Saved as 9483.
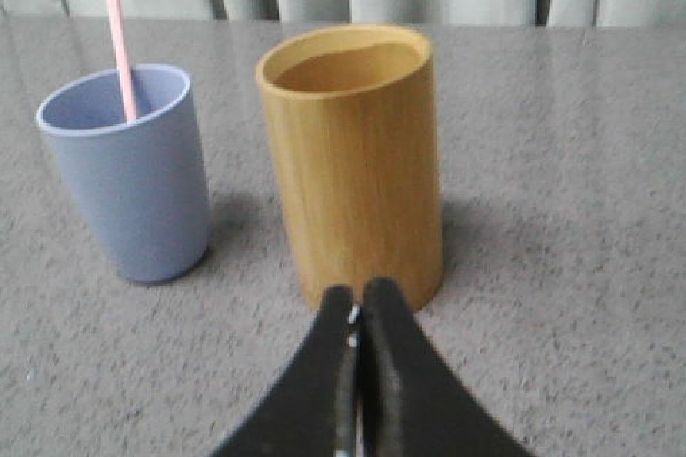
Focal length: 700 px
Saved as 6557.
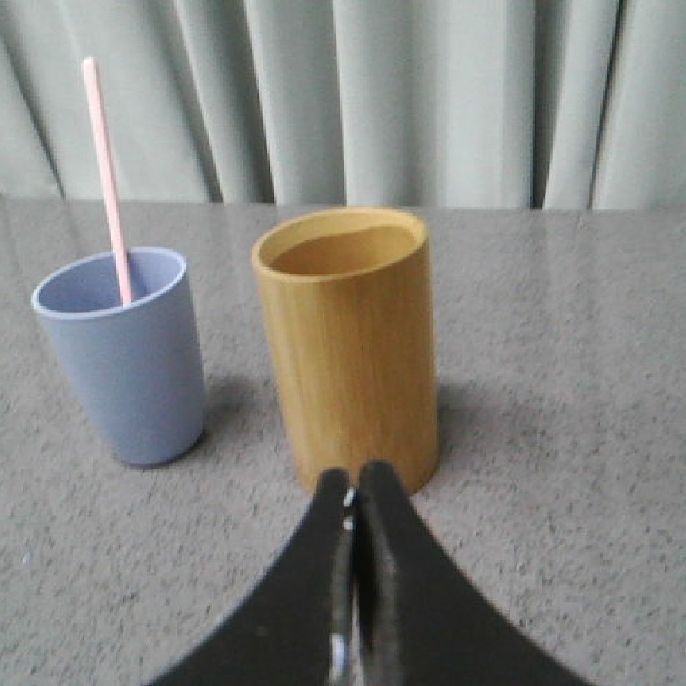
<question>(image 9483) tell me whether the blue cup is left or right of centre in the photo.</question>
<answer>left</answer>
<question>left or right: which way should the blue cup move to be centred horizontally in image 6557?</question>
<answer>right</answer>
